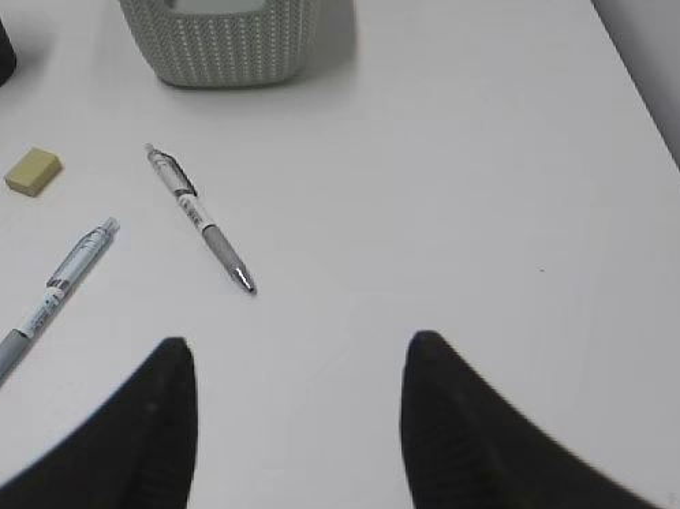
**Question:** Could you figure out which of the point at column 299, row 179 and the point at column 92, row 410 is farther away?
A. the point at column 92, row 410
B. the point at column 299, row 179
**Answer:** B

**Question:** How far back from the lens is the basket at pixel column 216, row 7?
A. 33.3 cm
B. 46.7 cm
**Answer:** B

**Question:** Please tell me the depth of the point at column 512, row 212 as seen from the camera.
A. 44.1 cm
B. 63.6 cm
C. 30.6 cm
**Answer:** A

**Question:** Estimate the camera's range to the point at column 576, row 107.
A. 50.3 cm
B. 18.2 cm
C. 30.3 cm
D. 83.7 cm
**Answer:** A

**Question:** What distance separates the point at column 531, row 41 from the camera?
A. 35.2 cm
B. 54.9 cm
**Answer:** B

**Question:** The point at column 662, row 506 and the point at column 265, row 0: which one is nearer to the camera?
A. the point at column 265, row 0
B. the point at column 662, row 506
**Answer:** B

